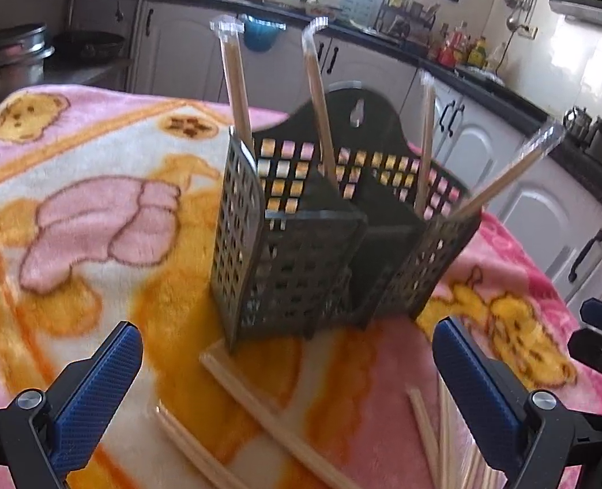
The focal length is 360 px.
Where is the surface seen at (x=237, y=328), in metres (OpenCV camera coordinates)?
(-0.039, 0.052, 0.214)

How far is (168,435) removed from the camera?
166mm

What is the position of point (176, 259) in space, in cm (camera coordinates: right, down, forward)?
(-9.9, 1.3, 27.1)

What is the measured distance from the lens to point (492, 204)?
2.859 ft

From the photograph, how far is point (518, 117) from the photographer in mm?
768

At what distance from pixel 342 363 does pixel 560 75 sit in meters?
1.683

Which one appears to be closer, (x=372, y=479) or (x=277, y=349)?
(x=372, y=479)

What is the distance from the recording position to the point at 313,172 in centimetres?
23.8

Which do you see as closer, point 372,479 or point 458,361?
point 458,361

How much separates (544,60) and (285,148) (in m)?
1.757

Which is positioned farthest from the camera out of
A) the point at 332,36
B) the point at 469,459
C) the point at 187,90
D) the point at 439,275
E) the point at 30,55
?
the point at 187,90

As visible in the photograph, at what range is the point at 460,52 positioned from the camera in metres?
1.502

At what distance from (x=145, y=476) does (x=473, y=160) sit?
1.109 meters

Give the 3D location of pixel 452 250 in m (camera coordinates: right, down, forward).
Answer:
(0.117, 0.005, 0.257)

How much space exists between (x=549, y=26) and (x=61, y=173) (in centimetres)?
198.6

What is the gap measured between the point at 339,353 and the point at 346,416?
0.051 meters

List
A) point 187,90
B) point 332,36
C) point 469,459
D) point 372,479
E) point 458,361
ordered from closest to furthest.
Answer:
1. point 458,361
2. point 372,479
3. point 469,459
4. point 332,36
5. point 187,90

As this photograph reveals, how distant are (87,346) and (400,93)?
5.236 feet

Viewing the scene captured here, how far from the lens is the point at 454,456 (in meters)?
0.198

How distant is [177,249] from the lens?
28.1cm

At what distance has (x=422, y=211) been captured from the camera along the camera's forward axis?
0.920 feet

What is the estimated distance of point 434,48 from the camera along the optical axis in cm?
163.4
